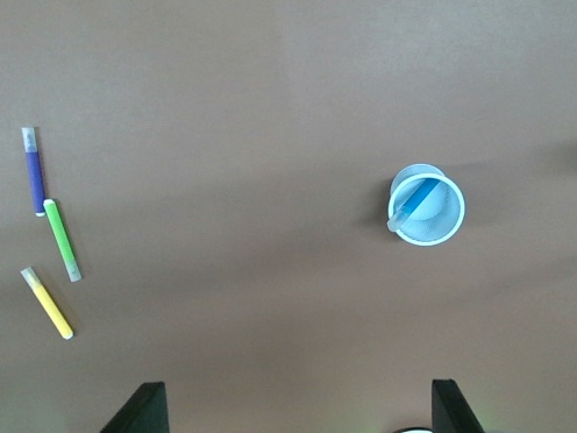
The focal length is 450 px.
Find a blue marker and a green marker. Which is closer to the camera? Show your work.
Blue marker: pixel (411, 205), depth ≈ 59.2 cm
Green marker: pixel (51, 210), depth ≈ 67.1 cm
Compare the depths: 59.2 < 67.1
Closer: blue marker
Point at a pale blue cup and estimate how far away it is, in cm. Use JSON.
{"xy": [436, 219], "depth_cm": 61.4}
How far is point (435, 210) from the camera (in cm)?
62.9
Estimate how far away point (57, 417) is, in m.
0.801
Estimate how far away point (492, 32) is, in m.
0.570
